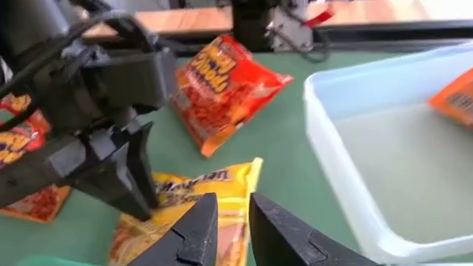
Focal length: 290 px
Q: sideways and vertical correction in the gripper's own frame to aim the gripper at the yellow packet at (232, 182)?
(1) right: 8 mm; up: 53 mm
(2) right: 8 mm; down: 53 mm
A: (2)
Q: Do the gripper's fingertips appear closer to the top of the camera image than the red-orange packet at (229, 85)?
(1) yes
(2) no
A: (2)
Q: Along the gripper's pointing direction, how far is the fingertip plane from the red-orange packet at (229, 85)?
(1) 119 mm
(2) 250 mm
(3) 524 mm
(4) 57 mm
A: (2)
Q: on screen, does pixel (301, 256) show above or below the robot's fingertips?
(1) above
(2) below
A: (2)
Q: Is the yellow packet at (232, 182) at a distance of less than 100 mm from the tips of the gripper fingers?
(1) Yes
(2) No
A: (2)
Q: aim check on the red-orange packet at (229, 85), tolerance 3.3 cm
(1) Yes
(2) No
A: (1)
